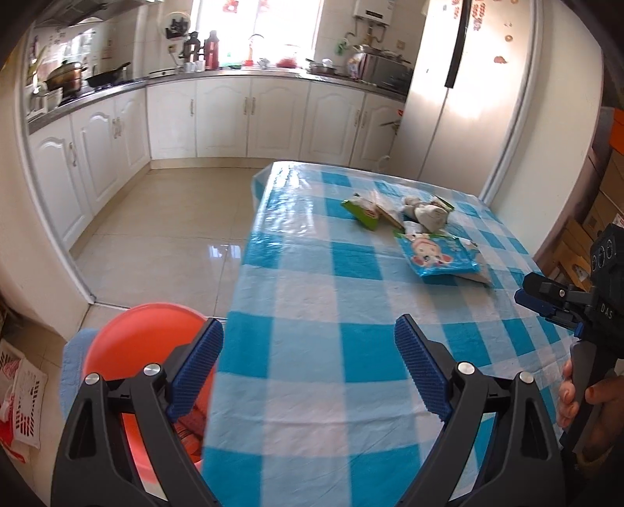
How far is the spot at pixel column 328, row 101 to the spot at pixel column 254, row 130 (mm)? 577 millimetres or so.
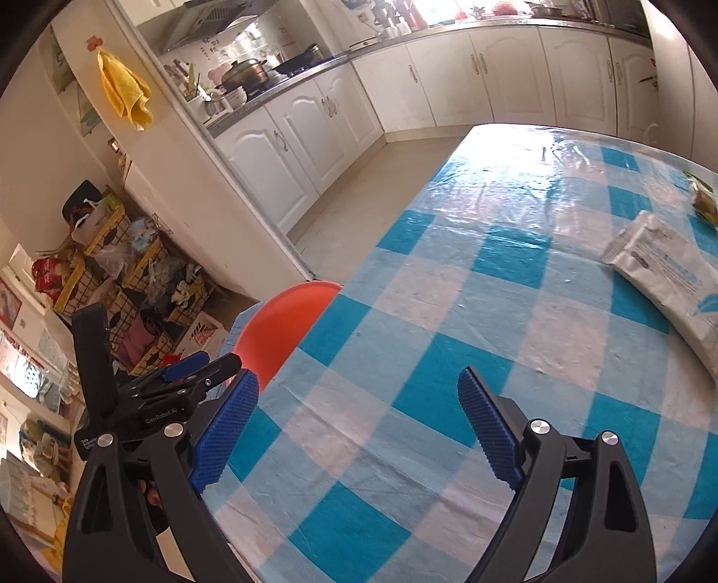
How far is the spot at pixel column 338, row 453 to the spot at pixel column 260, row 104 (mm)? 1443 millimetres or so.
